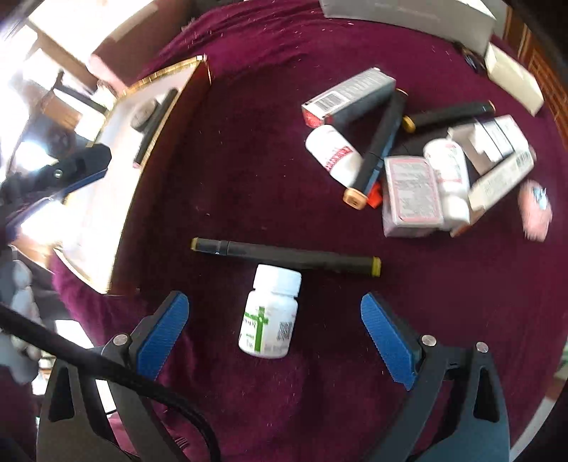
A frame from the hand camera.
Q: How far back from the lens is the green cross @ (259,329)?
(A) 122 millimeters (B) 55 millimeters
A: A
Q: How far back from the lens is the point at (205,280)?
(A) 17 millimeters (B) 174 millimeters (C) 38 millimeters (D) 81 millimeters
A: B
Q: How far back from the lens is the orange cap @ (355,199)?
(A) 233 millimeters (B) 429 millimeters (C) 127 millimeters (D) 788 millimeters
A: C
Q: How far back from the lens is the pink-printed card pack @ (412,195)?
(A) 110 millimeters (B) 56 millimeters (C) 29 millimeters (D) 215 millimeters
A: A
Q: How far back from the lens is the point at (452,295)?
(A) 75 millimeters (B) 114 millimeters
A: B
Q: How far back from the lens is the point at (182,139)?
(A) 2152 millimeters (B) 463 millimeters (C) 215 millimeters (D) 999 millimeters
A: C
